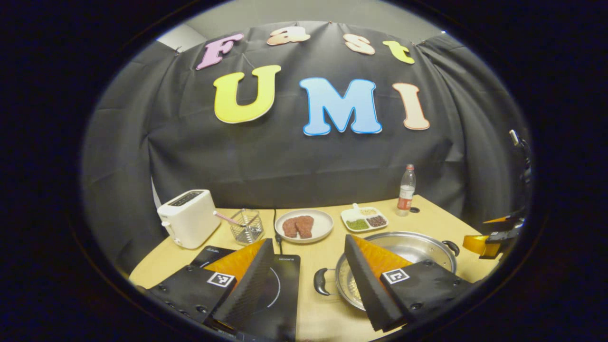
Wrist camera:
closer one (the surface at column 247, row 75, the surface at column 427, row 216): The surface at column 427, row 216
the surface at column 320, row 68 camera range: 564 mm
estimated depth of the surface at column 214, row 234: 477 mm
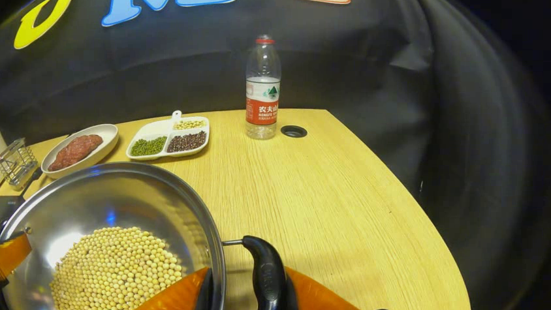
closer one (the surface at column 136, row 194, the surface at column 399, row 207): The surface at column 136, row 194
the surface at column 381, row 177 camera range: 323 mm
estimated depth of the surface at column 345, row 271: 173 mm
